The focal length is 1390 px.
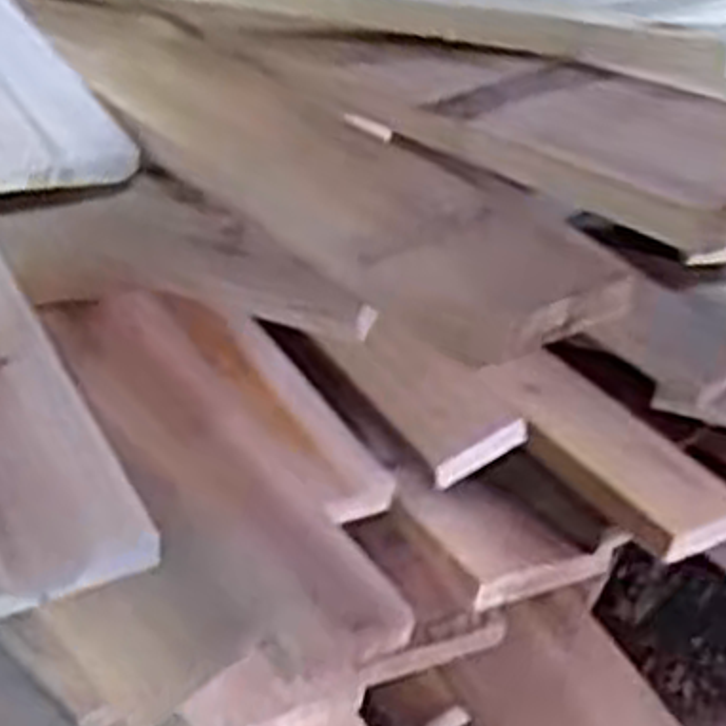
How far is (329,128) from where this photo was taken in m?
0.527

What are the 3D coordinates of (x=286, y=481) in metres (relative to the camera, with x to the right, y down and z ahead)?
(-0.028, 0.044, 0.514)

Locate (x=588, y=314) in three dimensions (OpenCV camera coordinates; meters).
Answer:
(0.068, -0.015, 0.425)

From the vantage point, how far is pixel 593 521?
1.761ft

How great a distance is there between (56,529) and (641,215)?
186 millimetres

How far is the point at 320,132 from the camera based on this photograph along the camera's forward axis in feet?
1.718

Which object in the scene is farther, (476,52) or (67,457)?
(476,52)

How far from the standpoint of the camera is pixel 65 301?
549 mm

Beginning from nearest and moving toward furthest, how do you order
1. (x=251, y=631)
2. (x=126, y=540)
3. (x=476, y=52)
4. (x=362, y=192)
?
(x=126, y=540), (x=251, y=631), (x=362, y=192), (x=476, y=52)

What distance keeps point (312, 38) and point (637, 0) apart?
0.146 metres

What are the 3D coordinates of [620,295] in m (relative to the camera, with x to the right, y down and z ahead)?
(0.080, -0.021, 0.435)

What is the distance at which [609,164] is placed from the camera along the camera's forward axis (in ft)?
1.373

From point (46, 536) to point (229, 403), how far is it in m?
0.169

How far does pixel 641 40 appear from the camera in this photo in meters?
0.499

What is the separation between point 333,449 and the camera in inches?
21.48

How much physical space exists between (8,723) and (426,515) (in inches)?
7.01

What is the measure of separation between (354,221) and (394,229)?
14 mm

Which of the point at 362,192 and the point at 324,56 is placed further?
the point at 324,56

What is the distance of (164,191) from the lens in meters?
0.543

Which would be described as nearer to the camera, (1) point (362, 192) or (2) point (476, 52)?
(1) point (362, 192)

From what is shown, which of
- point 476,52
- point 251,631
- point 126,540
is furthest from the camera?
point 476,52

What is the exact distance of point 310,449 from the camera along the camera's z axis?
1.766 feet

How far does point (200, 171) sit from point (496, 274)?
0.123 meters
